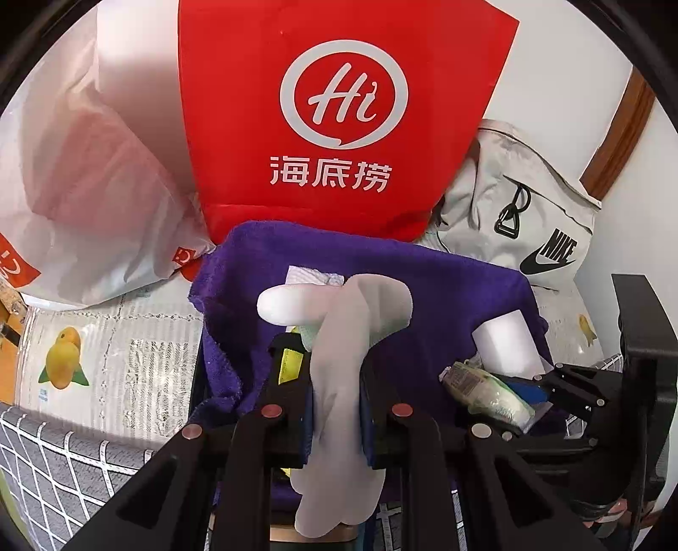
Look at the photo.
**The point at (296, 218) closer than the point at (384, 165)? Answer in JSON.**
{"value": false}

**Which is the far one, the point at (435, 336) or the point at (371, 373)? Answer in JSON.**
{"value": "point at (435, 336)"}

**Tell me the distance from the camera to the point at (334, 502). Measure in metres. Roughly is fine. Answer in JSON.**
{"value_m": 0.08}

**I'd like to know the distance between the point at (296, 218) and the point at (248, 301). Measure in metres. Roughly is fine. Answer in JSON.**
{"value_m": 0.09}

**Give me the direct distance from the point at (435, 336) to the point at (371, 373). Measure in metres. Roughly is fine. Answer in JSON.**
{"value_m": 0.16}

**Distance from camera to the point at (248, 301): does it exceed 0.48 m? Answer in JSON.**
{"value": false}

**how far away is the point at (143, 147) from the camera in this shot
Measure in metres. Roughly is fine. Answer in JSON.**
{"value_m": 0.14}

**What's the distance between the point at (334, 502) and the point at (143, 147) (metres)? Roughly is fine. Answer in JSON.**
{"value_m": 0.26}

